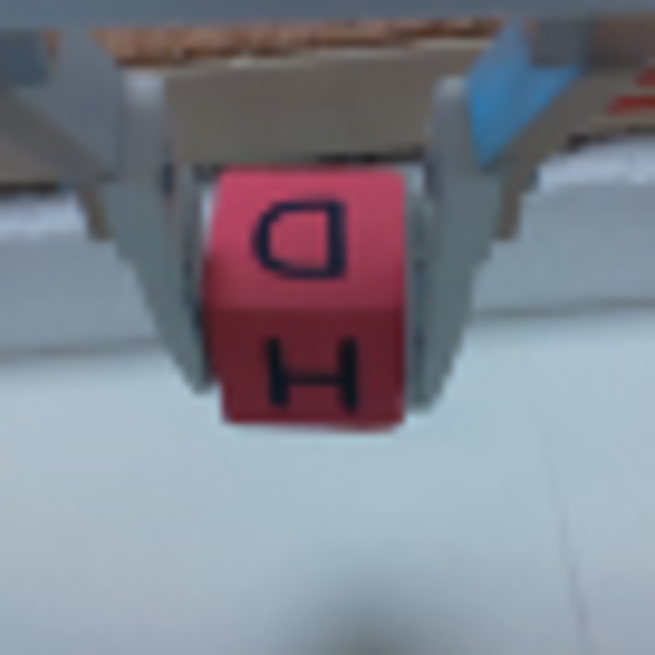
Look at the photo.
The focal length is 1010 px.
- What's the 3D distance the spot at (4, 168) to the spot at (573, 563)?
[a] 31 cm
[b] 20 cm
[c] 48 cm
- [b]
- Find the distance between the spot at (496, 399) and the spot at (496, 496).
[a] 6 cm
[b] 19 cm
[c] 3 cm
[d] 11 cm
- [c]
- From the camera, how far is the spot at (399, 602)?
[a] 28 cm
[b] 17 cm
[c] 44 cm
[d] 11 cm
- [a]
